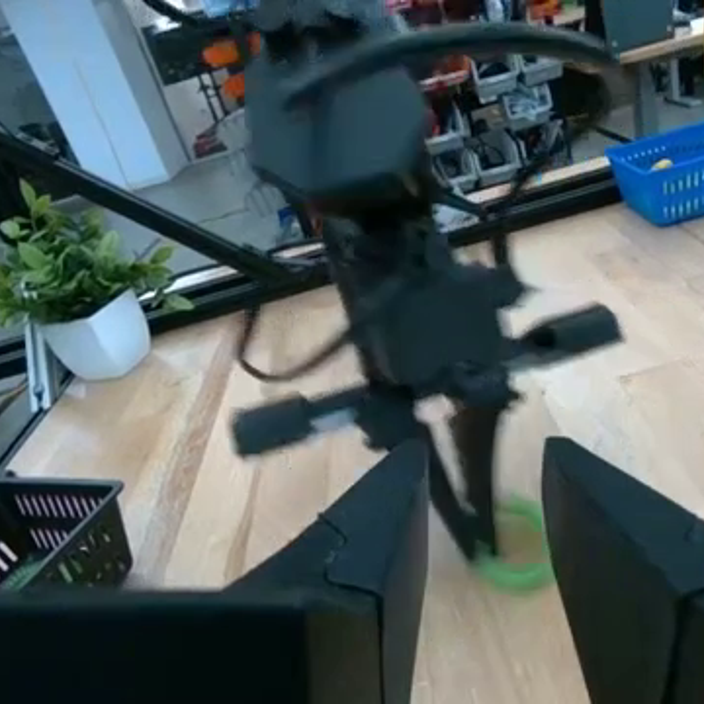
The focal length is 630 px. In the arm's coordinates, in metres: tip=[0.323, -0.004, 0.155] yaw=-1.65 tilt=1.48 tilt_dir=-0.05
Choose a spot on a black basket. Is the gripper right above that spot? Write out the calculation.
Black basket: pixel (32, 534)
Going straight down, the gripper lands: below the picture
Error right in the picture ~ -0.291 m
Error up in the picture ~ 0.205 m
Picture right, in the arm's axes = (cos(yaw), sin(yaw)) = (cos(-1.65), sin(-1.65)) = (-0.079, -0.997)
Picture up, in the arm's axes = (-sin(yaw), cos(yaw)) = (0.997, -0.079)
Move = error right * picture right + error up * picture up = -0.291 * (-0.079, -0.997) + 0.205 * (0.997, -0.079) = (0.227, 0.274) m
Goal = tip + move = (0.323, -0.004) + (0.227, 0.274) = (0.550, 0.270) m
Length of the move = sqrt(0.227**2 + 0.274**2) = 0.356 m
Lined up (within 0.02 m)? 0.356 >= 0.02, so no
